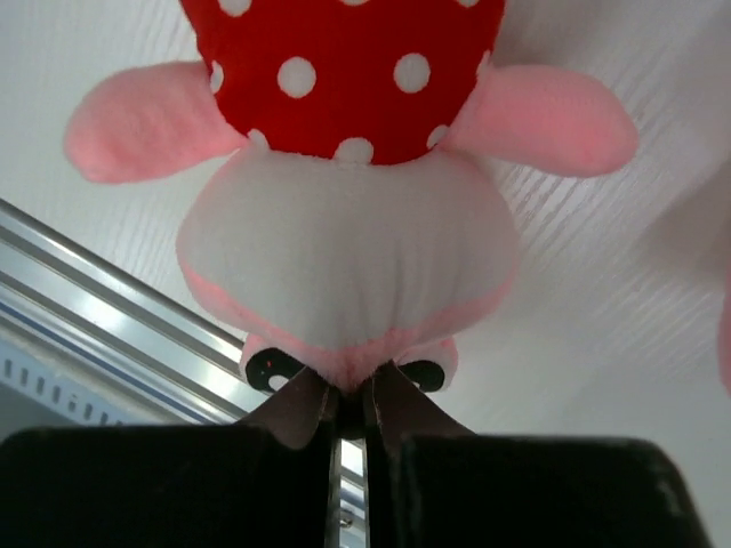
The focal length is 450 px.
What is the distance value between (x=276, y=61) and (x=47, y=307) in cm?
23.3

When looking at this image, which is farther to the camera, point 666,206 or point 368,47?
point 666,206

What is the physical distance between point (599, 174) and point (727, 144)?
0.073 m

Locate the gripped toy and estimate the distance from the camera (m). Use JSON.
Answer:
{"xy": [343, 263], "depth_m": 0.099}

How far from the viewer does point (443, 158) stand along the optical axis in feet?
0.377

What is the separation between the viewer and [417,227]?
106 mm

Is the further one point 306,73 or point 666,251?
point 666,251

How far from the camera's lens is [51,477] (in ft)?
0.105

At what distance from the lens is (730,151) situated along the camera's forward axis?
148 mm

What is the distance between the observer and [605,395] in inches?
7.94

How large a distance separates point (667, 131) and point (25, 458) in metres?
0.183

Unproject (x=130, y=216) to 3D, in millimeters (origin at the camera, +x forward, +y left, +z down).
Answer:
(210, 111, -29)

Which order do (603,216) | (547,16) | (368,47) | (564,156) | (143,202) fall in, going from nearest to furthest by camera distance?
(368,47) → (564,156) → (547,16) → (603,216) → (143,202)

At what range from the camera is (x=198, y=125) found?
4.09 inches

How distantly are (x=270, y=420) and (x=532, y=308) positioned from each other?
0.142 meters

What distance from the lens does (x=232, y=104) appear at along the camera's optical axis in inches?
3.87

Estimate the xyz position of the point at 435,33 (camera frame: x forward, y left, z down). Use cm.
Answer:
(8.8, -1.4, -4.9)

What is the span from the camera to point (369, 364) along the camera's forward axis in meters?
0.105
